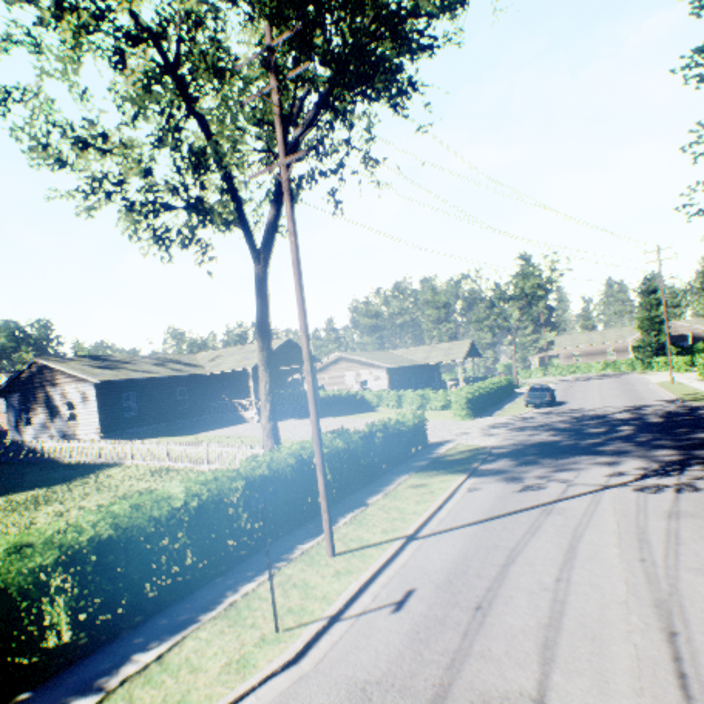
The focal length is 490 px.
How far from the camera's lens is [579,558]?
32.1ft

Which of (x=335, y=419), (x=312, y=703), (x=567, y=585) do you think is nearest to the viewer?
(x=312, y=703)

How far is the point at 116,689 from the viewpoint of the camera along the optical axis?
6.44m

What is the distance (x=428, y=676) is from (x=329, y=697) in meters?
1.35

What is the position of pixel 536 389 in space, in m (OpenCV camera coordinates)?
(13.83, 3.07, 38.34)

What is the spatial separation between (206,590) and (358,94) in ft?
54.7

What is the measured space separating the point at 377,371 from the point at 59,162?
1487 inches

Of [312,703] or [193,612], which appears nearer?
[312,703]

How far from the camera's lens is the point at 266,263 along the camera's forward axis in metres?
17.8

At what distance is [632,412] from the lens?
2970 cm

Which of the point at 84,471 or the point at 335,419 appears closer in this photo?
the point at 84,471

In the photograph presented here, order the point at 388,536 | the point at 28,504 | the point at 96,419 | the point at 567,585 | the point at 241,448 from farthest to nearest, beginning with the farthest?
the point at 96,419, the point at 241,448, the point at 28,504, the point at 388,536, the point at 567,585

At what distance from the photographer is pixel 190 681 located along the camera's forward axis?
256 inches

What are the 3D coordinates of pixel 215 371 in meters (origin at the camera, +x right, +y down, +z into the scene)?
(-10.95, 1.68, 38.50)

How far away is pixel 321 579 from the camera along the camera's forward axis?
9.61 m

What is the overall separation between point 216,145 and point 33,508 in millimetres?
13633

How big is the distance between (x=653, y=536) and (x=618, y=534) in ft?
2.11

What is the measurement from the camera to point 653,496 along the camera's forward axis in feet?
43.8

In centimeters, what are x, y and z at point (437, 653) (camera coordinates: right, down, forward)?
(122, 437, 690)

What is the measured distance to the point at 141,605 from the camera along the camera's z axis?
30.7 feet

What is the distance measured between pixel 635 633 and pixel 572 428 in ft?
68.0

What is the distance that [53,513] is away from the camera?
51.7 ft

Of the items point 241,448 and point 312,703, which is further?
point 241,448
